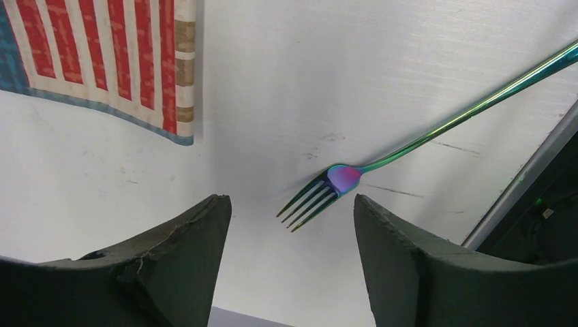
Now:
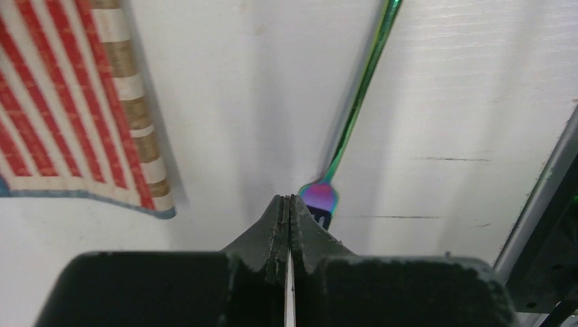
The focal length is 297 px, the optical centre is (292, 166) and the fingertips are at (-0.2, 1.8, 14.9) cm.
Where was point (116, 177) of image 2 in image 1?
[145, 95]
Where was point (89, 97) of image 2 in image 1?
[141, 11]
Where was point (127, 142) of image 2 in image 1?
[168, 62]
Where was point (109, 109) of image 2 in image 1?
[158, 26]
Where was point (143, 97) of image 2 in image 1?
[195, 22]
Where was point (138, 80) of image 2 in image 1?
[195, 5]
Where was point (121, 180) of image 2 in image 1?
[149, 99]
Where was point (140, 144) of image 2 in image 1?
[181, 67]
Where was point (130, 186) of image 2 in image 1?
[157, 106]
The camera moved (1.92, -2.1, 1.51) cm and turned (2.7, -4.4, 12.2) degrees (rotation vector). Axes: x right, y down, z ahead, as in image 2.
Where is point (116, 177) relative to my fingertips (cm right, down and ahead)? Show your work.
In image 1: (145, 95)
Lens distortion: small
Without the rotation = (145, 95) rotated by (-2.7, 4.4, -12.2) degrees = (164, 141)
Disparity in x = 164 - 116 = 48 px
Pixels from centre = 164 - 292 = -128 px
Depth = (focal length · move right - pixels from centre · move ahead) / disparity = (297 · 1.92 - (-128) · 1.51) / 48 = (570.24 - (-193.28)) / 48 = 763.52 / 48 = 15.9 cm
Right of the camera = (x - centre x) · depth / focal length = (116 - 292) · 15.9 / 297 = -9.4 cm
Down from the camera = (y - centre y) · depth / focal length = (177 - 166) · 15.9 / 297 = 0.6 cm
From the fingertips = (right, down, depth) - fingertips = (-9.4, 0.6, 15.9) - (-0.2, 1.8, 14.9) = (-9.2, -1.2, 1.0) cm
If I closed now, would that point be between the fingertips? no
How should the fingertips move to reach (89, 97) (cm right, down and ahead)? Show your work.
In image 1: (141, 11)
Lens distortion: small
Without the rotation = (141, 11) rotated by (-2.7, 4.4, -12.2) degrees = (145, 64)
Disparity in x = 145 - 89 = 56 px
Pixels from centre = 145 - 292 = -147 px
Depth = (focal length · move right - pixels from centre · move ahead) / disparity = (297 · 1.92 - (-147) · 1.51) / 56 = (570.24 - (-221.97)) / 56 = 792.21 / 56 = 14.1 cm
Right of the camera ≈ -9.8 cm
Down from the camera ≈ -3.3 cm
From the fingertips = (right, down, depth) - fingertips = (-9.8, -3.3, 14.1) - (-0.2, 1.8, 14.9) = (-9.6, -5.1, -0.8) cm
If I closed now, would that point be between the fingertips? no
